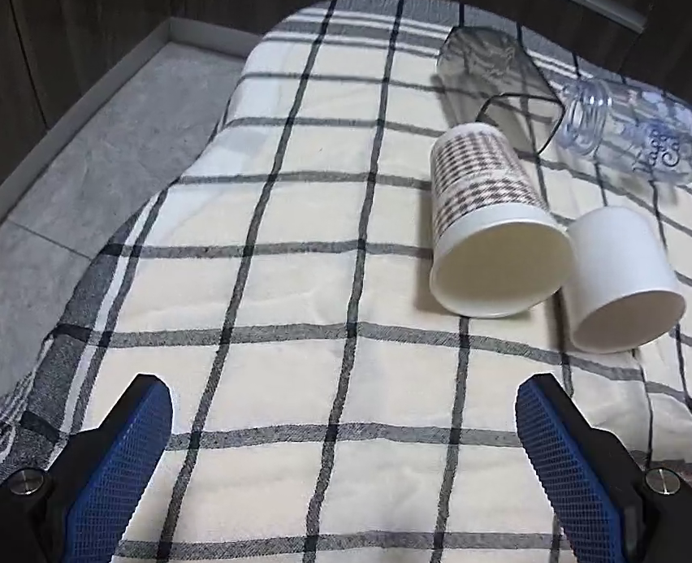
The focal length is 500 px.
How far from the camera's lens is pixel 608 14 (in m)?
0.728

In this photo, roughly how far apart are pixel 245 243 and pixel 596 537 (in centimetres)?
22.6

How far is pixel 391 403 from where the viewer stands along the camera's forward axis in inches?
9.09

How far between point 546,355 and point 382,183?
14.2 centimetres

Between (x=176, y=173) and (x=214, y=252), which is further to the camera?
(x=176, y=173)

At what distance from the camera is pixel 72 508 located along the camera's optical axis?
6.6cm

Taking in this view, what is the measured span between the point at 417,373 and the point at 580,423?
153 mm

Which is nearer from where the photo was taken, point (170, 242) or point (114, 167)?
point (170, 242)

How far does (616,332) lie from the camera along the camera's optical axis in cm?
24.4

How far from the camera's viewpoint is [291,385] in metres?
0.228

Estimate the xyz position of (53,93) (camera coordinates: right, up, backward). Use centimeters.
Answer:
(-54.1, 33.6, -75.6)

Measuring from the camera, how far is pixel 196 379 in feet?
0.724

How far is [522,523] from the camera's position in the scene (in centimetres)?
20.7

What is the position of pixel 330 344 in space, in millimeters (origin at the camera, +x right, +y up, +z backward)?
(-8, -30, -242)

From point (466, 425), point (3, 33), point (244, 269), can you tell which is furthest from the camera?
point (3, 33)

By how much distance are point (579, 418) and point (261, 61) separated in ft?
1.128

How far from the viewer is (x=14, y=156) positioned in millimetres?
719

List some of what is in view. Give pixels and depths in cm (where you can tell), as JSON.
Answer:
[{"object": "patterned paper cup", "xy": [491, 224], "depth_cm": 21.3}, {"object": "clear plastic jar", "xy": [642, 129]}, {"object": "checked cloth", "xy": [309, 305], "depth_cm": 25.0}, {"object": "plain white cup", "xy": [621, 281], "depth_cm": 22.1}, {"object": "clear glass", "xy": [491, 72]}]
